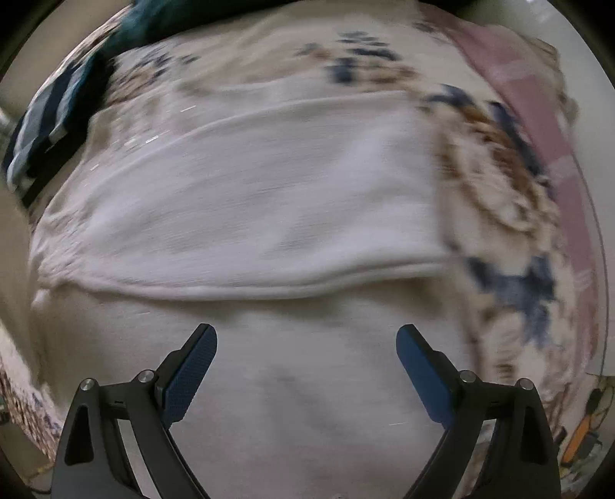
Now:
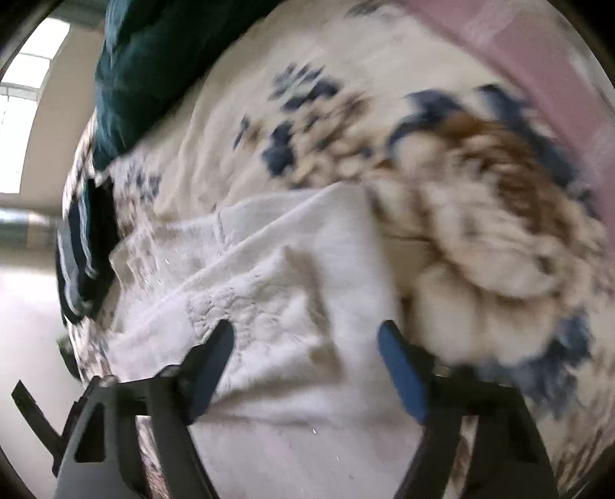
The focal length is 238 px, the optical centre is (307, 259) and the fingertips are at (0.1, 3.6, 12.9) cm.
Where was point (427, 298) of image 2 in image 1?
[450, 198]
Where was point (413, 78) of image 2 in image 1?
[448, 77]
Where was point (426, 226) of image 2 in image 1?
[448, 154]
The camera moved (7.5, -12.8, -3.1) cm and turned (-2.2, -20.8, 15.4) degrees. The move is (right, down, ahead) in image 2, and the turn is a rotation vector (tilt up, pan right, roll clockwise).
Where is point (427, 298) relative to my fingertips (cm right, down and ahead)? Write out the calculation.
Same point in image 1: (450, 198)
Lens distortion: too large to triangulate
Depth by eye ≈ 15.6 cm
Right of the camera ≈ 8.8 cm
Down from the camera ≈ 2.9 cm
From the fingertips = (right, down, depth) − fingertips = (8.8, 2.9, 15.6) − (0.1, 3.6, 12.9) = (8.7, -0.7, 2.7) cm
Between the fingers? no
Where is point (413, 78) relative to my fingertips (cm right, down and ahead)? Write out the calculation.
Same point in image 1: (448, 77)
Lens distortion: too large to triangulate
Depth by eye ≈ 15.5 cm
Right of the camera ≈ 9.9 cm
Down from the camera ≈ -16.9 cm
From the fingertips = (right, down, depth) − fingertips = (9.9, -16.9, 15.5) − (0.1, 3.6, 12.9) = (9.8, -20.5, 2.6) cm
Between the fingers? no
